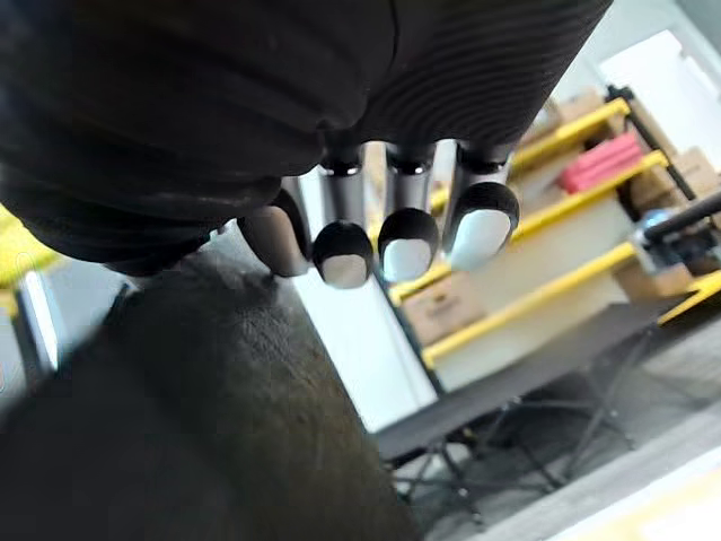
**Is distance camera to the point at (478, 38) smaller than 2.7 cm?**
No.

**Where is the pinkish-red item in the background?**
It is on a shelf of the storage rack.

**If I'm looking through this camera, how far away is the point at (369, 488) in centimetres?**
8.3 cm.

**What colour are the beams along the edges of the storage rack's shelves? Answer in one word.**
Yellow

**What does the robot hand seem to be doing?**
It seems to be reaching near a dark object close to the camera, though the exact task isn't clear.

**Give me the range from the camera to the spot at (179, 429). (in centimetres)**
5.5 cm.

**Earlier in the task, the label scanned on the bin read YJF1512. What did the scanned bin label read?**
The bin label read YJF1512.

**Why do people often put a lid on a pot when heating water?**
A lid keeps heat in, so the water boils faster.

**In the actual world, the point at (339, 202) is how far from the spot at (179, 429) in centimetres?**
9.4 cm.

